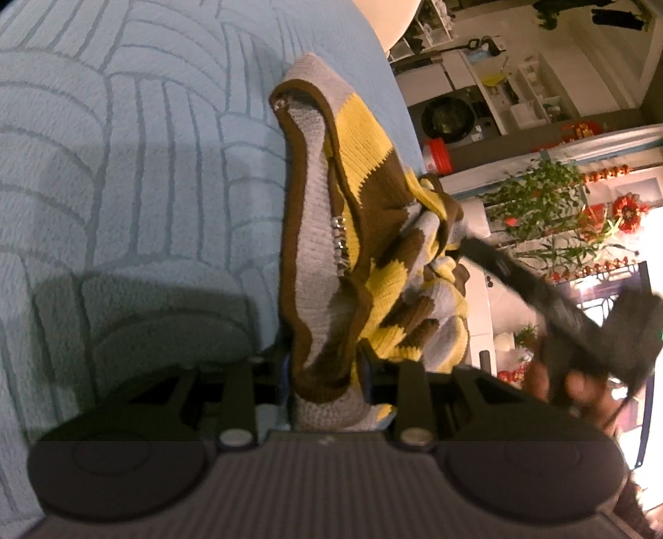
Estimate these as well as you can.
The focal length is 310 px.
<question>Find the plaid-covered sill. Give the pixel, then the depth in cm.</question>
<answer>no plaid-covered sill visible</answer>
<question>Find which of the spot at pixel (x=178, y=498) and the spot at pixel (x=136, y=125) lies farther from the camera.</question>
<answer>the spot at pixel (x=136, y=125)</answer>
